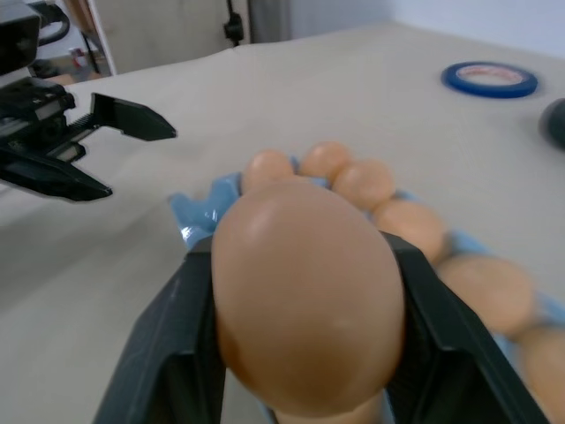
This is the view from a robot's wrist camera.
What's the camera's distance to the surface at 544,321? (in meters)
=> About 0.148 meters from the camera.
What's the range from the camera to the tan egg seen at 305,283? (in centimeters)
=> 6.0 centimeters.
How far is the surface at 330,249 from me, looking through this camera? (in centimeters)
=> The surface at 330,249 sits about 6.4 centimeters away.
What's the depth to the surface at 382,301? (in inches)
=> Somewhere near 2.5 inches.
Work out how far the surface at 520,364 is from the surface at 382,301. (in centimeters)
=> Looks like 11.8 centimeters.
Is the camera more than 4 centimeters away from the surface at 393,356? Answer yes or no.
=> yes
